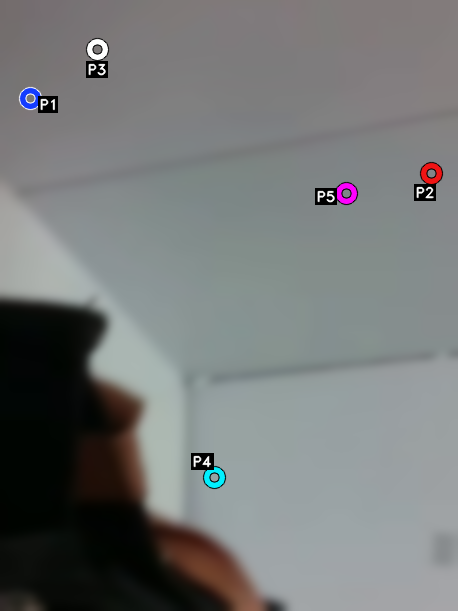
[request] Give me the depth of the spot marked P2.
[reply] 0.544 m
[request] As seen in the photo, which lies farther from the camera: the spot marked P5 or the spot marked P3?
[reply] the spot marked P5
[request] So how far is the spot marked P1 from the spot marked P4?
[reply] 0.503 m
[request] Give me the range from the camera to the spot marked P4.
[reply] 0.859 m
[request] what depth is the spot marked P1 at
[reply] 0.479 m
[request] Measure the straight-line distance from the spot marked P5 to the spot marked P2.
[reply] 0.060 m
